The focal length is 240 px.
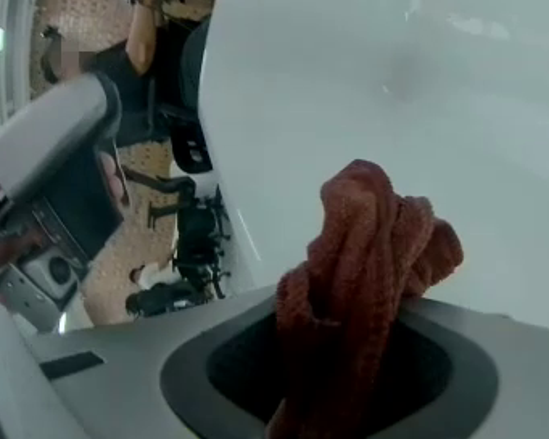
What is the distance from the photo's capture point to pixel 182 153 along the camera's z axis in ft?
3.937

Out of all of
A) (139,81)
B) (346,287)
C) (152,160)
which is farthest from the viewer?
(152,160)

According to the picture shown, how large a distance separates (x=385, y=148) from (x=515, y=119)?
26.4 cm

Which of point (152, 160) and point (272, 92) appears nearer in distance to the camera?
point (272, 92)

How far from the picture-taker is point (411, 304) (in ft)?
0.265

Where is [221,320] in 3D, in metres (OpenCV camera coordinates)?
(-0.018, 0.033, 0.080)

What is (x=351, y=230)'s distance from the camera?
0.280 feet

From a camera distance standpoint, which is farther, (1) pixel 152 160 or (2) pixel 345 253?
(1) pixel 152 160

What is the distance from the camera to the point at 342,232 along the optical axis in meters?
0.088

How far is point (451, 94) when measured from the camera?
0.351 metres

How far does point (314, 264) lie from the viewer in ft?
0.297

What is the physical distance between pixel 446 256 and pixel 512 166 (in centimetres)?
38.0

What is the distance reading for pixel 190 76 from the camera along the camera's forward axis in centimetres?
86.4

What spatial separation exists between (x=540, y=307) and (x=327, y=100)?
586mm

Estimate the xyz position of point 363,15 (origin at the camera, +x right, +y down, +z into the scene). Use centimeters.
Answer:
(17.6, -45.1, 39.1)

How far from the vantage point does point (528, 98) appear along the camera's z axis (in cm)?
22.5

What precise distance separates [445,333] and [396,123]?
0.515 m

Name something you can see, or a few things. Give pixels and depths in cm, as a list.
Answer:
- cloth (356, 275): 8.1 cm
